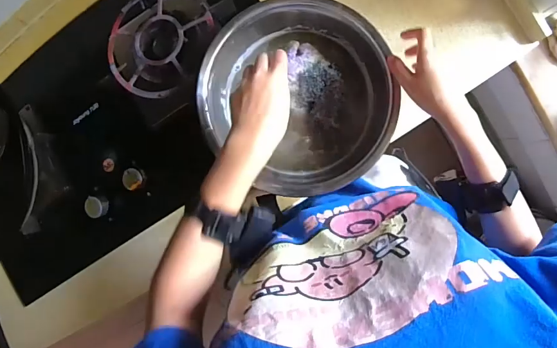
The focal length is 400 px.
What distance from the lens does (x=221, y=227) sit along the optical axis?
1.317 ft

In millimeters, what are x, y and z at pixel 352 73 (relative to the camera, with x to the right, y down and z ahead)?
(110, -151, 575)

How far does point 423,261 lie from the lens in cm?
27.6

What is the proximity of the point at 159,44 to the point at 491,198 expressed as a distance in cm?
52.5

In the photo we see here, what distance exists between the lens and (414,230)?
327mm

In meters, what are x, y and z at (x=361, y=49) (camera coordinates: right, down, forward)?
(0.124, -0.188, 0.569)

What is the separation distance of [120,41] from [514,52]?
2.358 ft

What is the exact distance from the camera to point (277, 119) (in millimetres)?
442

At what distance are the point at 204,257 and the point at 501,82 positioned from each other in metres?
0.77

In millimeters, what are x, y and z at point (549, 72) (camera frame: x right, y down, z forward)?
(578, -210, 684)

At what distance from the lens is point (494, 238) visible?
1.354 feet

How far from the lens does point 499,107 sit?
0.87m

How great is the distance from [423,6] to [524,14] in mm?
199

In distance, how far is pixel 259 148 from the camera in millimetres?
423

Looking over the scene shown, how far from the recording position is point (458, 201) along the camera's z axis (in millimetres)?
441

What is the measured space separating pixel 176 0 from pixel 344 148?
0.39 m

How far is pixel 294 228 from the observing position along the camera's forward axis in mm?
436
